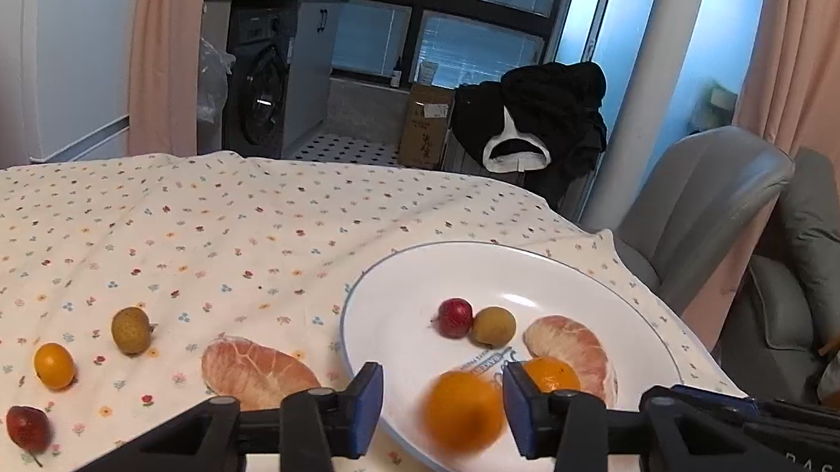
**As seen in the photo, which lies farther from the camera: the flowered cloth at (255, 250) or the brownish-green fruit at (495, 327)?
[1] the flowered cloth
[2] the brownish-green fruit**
1

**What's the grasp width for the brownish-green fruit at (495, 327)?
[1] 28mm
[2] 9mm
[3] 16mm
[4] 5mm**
1

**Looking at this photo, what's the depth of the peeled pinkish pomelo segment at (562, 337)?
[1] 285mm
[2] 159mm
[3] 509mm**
1

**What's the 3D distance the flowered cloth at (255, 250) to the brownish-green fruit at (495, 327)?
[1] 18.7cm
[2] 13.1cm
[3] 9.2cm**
1

